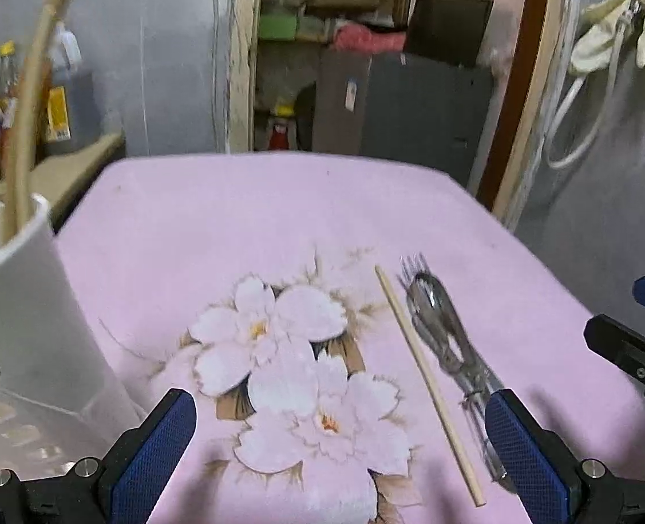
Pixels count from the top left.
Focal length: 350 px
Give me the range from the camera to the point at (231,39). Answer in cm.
52.8 cm
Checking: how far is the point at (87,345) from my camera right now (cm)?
9.3 cm
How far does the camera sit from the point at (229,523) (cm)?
11.7 cm
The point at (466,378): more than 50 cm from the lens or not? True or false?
False
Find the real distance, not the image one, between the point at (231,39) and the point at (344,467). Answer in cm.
65.4 cm
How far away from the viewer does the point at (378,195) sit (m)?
0.375 m
